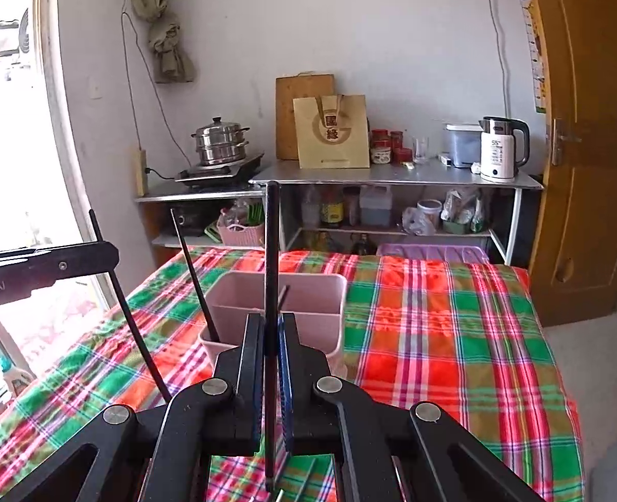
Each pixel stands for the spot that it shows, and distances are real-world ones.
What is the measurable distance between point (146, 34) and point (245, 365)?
6.097ft

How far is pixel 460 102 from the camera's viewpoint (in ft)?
4.257

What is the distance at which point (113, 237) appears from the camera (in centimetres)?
131.3

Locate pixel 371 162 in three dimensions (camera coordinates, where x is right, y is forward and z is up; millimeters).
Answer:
(295, 1391, 399)

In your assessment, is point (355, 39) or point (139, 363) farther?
point (355, 39)

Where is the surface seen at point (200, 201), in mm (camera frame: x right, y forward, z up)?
(-540, 1524, 250)

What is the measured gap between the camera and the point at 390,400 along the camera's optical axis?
1.107 feet

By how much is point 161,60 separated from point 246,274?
166.7 centimetres

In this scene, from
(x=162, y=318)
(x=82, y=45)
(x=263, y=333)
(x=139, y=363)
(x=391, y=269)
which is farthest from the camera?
(x=82, y=45)

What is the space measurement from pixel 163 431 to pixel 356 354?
38.4cm

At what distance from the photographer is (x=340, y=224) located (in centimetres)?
160.0

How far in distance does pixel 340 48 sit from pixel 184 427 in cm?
165.1

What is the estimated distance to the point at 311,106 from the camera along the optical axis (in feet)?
4.048

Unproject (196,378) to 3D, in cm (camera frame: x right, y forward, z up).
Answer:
(-14.6, 38.2, -17.3)

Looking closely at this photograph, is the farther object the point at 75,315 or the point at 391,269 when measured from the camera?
the point at 75,315

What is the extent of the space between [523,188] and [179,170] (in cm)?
174.9

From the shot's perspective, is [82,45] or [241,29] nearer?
[82,45]

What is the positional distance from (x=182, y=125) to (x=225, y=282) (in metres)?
1.622

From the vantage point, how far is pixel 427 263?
61.1 centimetres

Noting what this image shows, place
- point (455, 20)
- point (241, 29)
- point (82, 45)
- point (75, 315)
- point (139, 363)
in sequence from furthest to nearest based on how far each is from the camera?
1. point (75, 315)
2. point (241, 29)
3. point (455, 20)
4. point (82, 45)
5. point (139, 363)

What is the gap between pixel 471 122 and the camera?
1.323m

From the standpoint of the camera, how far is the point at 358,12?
1221mm

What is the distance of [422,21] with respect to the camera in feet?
3.816
